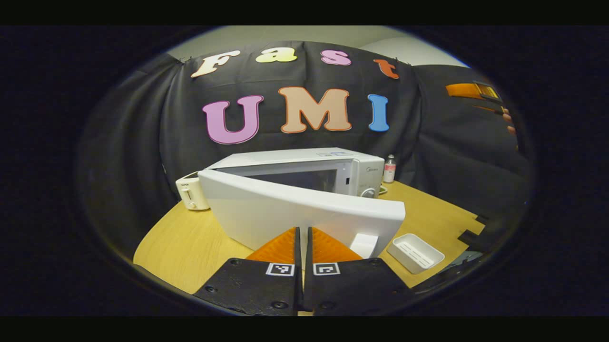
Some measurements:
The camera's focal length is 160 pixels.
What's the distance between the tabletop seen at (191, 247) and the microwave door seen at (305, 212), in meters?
Roughly 0.383 m.
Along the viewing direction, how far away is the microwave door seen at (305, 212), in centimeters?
The microwave door seen at (305, 212) sits about 15.2 cm away.
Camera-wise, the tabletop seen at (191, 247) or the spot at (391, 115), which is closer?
Should be the tabletop seen at (191, 247).
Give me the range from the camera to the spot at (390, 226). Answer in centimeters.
About 11.9 cm.
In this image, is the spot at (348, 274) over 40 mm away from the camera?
yes
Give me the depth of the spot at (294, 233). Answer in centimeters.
That's 13.0 cm.
